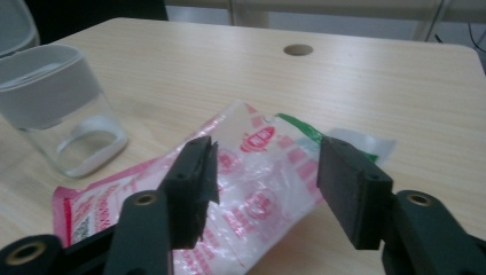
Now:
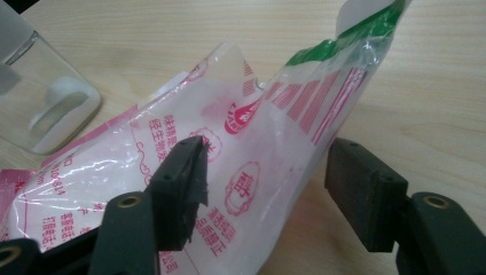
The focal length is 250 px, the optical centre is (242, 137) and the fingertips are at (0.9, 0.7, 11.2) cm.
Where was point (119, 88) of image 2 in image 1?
[142, 134]
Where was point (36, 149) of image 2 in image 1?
[70, 173]
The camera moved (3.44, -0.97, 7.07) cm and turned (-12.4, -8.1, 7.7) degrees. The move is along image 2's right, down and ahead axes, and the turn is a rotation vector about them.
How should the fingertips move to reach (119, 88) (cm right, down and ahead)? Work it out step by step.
In image 1: (142, 134)
Lens distortion: small
With the camera's turn undone = (142, 134) rotated by (12.4, 8.1, -7.7) degrees = (176, 91)
Shift in x = 176 − 119 = 57 px
Pixels from centre = 176 − 242 = -66 px
Depth = (focal length × move right − pixels from centre × move ahead) / shift = (250 × 3.44 − (-66) × 7.07) / 57 = (860 − (-466.62)) / 57 = 1326.62 / 57 = 23.3 cm
Right of the camera = (x − centre x) × depth / focal length = (119 − 242) × 23.3 / 250 = -11.5 cm
Down from the camera = (y − centre y) × depth / focal length = (88 − 137) × 23.3 / 250 = -4.6 cm
Offset = (right, down, depth) − fingertips = (-11.5, -4.6, 23.3) − (0.9, 0.7, 11.2) = (-12.4, -5.3, 12.1) cm
Would the fingertips close on that exact spot? no
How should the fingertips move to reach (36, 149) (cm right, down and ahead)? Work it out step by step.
In image 1: (70, 173)
Lens distortion: small
With the camera's turn undone = (70, 173) rotated by (12.4, 8.1, -7.7) degrees = (122, 136)
Shift in x = 122 − 36 = 86 px
Pixels from centre = 122 − 242 = -120 px
Depth = (focal length × move right − pixels from centre × move ahead) / shift = (250 × 3.44 − (-120) × 7.07) / 86 = (860 − (-848.4)) / 86 = 1708.4 / 86 = 19.9 cm
Right of the camera ≈ -16.6 cm
Down from the camera ≈ 1.0 cm
Offset = (right, down, depth) − fingertips = (-16.6, 1.0, 19.9) − (0.9, 0.7, 11.2) = (-17.5, 0.3, 8.7) cm
Would the fingertips close on that exact spot? no
